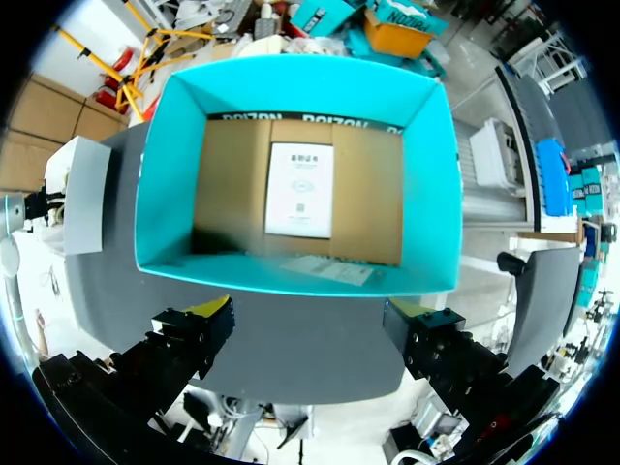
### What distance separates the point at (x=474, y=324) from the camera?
17.0 inches

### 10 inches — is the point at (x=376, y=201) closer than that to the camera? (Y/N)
N

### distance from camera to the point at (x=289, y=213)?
13.6 inches

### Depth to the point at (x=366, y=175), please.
13.5 inches

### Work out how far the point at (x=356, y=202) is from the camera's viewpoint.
13.5 inches

